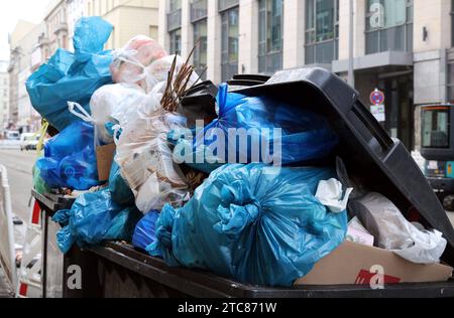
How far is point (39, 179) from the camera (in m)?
4.262
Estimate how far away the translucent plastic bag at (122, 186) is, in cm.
293.8
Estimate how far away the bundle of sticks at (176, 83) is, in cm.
303.1
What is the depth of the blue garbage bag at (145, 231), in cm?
255.1
